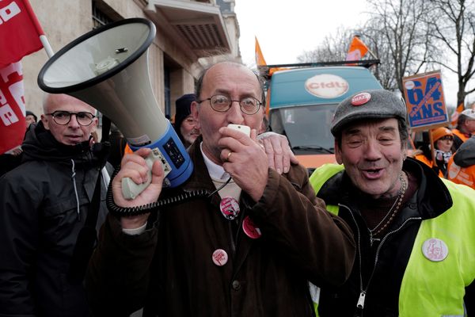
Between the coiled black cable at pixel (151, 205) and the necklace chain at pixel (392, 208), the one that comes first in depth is the coiled black cable.
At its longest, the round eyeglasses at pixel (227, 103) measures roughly 14.4 cm.
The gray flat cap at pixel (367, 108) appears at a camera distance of 118.3 cm.
